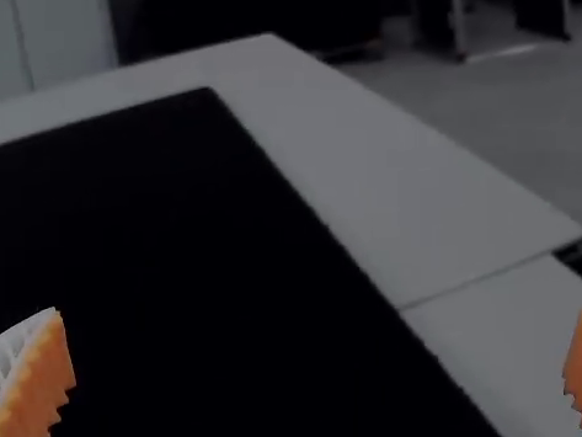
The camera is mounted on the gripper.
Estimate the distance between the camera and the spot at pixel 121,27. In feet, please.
about 11.9ft

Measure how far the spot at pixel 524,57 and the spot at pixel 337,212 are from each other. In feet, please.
about 10.5ft

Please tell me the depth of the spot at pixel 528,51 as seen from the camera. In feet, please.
about 11.4ft

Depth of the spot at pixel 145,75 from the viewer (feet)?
about 3.3ft

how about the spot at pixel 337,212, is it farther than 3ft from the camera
no

